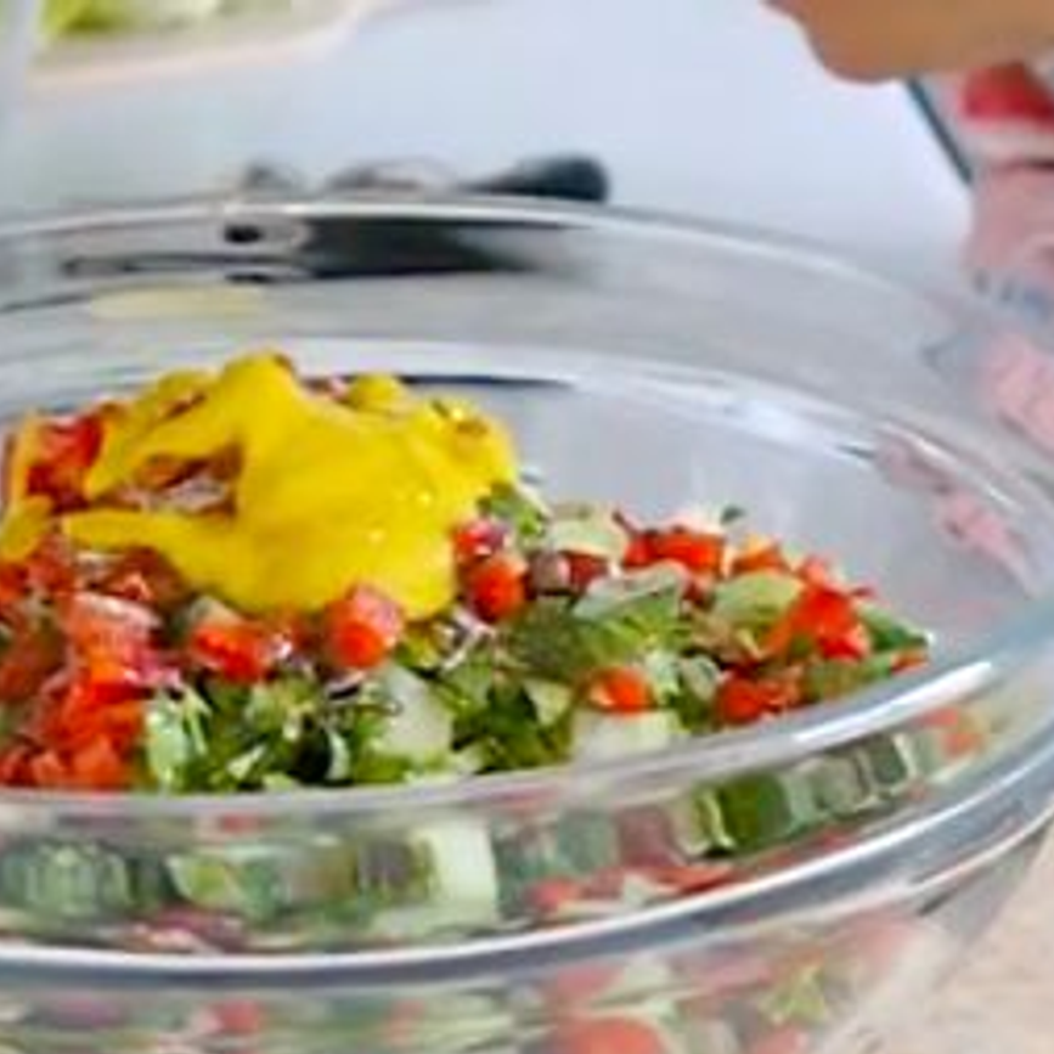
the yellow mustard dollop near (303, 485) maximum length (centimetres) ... 7
